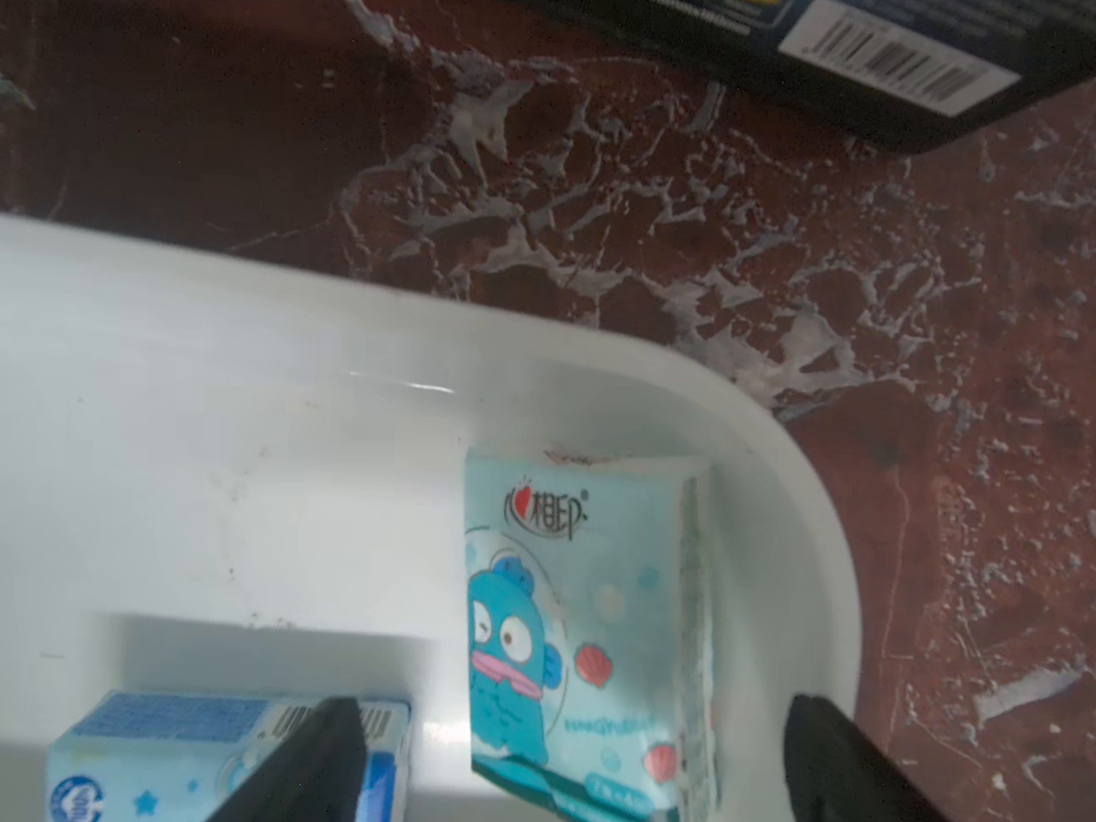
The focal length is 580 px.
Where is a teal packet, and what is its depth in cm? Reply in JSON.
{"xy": [589, 564], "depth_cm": 11.1}
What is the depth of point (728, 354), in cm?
15.9
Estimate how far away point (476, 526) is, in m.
0.130
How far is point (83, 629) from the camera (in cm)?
14.8
